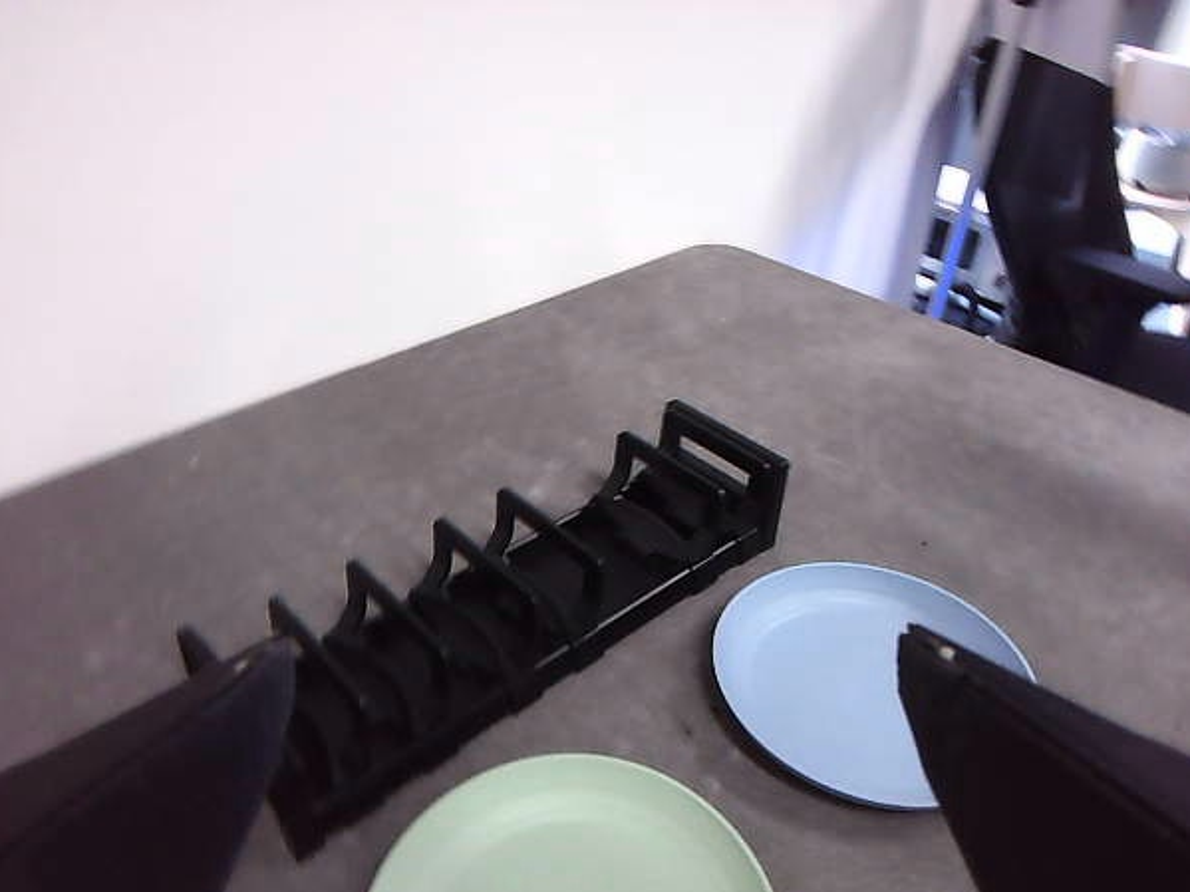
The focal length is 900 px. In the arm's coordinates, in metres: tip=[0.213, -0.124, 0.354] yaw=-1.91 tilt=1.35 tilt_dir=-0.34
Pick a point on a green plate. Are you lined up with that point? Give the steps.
Green plate: at (553, 853)
Going straight down, the gripper lands: below the image
Error right in the image: about -0.017 m
Error up in the image: about 0.195 m
Image right, in the arm's axes = (cos(yaw), sin(yaw)) = (cos(-1.91), sin(-1.91)) = (-0.333, -0.943)
Image up, in the arm's axes = (-sin(yaw), cos(yaw)) = (0.943, -0.333)
Move = error right * image right + error up * image up = -0.017 * (-0.333, -0.943) + 0.195 * (0.943, -0.333) = (0.190, -0.049) m
New position = tip + move = (0.213, -0.124) + (0.190, -0.049) = (0.403, -0.173) m
Distance to move = sqrt(0.190^2 + (-0.049)^2) = 0.196 m
Lined up (within 0.02 m)? 0.196 >= 0.02, so no
